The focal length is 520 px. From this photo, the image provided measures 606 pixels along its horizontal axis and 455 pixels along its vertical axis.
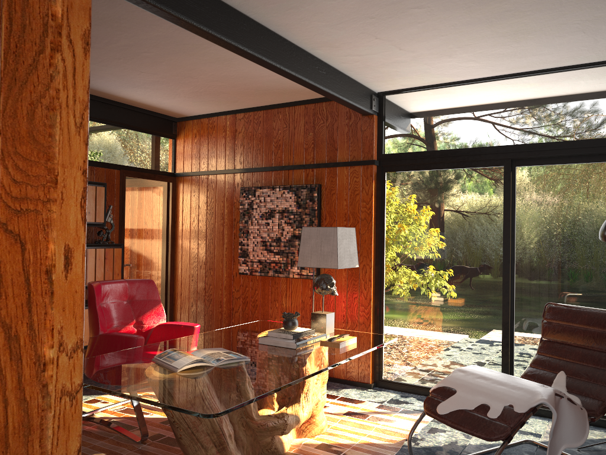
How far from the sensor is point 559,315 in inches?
135

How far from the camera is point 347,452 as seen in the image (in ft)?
10.4

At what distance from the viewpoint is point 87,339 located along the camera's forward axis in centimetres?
449

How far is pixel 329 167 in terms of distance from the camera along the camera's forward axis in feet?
15.7

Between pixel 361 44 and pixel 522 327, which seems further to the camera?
pixel 522 327

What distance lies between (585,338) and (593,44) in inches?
74.2

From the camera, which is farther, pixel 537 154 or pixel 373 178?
pixel 373 178

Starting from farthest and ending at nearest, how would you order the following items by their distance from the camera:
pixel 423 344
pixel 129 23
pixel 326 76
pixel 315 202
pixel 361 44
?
1. pixel 315 202
2. pixel 423 344
3. pixel 326 76
4. pixel 361 44
5. pixel 129 23

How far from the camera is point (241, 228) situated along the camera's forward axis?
5.21 meters

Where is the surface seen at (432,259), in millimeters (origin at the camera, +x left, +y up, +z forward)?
(-1075, -267, 4345)

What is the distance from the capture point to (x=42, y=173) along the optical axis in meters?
0.84

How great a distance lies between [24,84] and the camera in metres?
0.81

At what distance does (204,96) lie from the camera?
485 cm

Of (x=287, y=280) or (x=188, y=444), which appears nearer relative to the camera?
(x=188, y=444)

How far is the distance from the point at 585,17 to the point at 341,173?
2.26m

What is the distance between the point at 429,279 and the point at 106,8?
307 centimetres

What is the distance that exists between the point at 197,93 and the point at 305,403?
292 centimetres

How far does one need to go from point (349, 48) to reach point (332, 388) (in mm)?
2764

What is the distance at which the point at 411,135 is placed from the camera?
4.46 m

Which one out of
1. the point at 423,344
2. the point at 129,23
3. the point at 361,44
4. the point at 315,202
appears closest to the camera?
the point at 129,23

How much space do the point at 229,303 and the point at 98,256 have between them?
1.40m

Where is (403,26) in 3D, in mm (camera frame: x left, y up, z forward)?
(-605, 1212, 3165)

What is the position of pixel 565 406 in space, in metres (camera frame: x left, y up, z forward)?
(-1.35, -0.92, 2.71)
